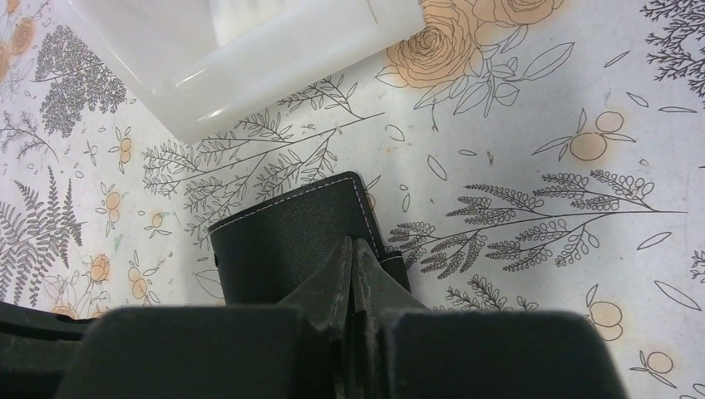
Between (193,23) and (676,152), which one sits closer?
(676,152)

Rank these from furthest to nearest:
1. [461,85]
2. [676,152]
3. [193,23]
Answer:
[193,23]
[461,85]
[676,152]

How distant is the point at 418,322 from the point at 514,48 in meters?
0.144

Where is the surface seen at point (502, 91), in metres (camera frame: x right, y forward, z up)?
(0.059, 0.144, 0.045)

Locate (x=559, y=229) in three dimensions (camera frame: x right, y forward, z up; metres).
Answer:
(0.075, 0.132, -0.009)

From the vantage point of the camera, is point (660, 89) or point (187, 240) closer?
point (660, 89)

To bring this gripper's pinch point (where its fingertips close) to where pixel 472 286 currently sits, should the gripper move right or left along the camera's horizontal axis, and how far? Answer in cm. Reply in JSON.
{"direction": "right", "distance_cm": 4.7}

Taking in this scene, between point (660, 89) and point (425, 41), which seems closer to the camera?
point (660, 89)

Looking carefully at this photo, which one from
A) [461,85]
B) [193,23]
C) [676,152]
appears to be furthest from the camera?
[193,23]

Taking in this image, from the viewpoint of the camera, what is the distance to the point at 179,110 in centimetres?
15.6

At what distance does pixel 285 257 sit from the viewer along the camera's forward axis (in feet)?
0.527

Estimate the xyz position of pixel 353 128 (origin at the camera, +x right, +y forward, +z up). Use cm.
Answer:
(-0.1, 16.7, 3.5)

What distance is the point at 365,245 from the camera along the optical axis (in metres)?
0.136

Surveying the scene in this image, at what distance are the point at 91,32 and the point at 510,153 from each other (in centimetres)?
16.6

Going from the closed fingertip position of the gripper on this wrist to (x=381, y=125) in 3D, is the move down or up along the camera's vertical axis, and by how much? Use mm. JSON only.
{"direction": "up", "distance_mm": 54}

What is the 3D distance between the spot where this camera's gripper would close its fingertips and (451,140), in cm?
6.0

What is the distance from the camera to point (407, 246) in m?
0.153

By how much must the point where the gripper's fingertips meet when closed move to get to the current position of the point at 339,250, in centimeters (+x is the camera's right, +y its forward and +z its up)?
(-0.5, -2.2, 0.2)

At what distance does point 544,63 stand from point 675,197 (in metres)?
0.065

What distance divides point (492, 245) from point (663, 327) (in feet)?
0.193

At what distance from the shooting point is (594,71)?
13.2 cm

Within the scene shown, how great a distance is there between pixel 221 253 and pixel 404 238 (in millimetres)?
87

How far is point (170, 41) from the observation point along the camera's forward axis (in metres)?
0.164

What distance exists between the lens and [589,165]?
0.130 metres

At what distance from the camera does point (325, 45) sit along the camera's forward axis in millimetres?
137

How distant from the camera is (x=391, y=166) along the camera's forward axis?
15.9 centimetres

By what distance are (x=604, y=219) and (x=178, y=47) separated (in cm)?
19.4
